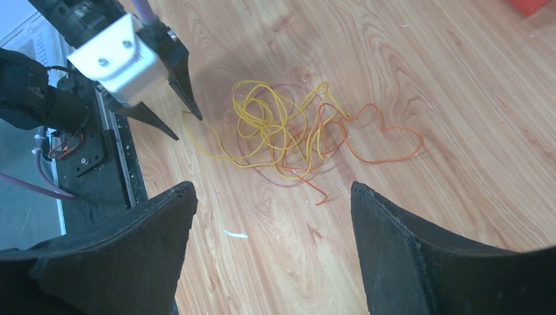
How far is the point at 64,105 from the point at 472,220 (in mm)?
560

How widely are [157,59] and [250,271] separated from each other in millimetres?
259

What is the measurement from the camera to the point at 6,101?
0.378 meters

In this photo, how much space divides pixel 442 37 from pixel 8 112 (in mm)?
546

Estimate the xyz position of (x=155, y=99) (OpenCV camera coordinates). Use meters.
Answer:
(-0.191, -0.090, 0.469)

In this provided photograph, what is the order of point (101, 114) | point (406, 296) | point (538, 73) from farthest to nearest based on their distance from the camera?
point (101, 114) → point (538, 73) → point (406, 296)

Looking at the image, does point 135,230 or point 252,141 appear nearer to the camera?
point 135,230

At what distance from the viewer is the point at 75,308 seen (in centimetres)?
6.7

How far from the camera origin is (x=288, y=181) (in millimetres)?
365

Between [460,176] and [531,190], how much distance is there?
0.060 metres

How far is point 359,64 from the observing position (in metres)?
0.364

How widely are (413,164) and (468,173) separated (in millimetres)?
53

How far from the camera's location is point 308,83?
38.3 cm

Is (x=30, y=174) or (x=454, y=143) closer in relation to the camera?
(x=454, y=143)

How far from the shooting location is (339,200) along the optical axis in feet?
1.113

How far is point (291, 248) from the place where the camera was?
1.139 feet

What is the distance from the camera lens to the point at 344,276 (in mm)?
321

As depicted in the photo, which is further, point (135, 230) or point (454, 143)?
point (454, 143)

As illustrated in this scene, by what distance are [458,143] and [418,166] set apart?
0.046m

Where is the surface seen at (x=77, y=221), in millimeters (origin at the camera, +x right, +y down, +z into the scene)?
(-309, 98, 462)

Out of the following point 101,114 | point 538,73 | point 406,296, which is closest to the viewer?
point 406,296

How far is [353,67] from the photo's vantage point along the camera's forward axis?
0.366 metres

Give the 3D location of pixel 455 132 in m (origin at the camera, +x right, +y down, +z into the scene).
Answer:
(0.187, -0.026, 0.311)
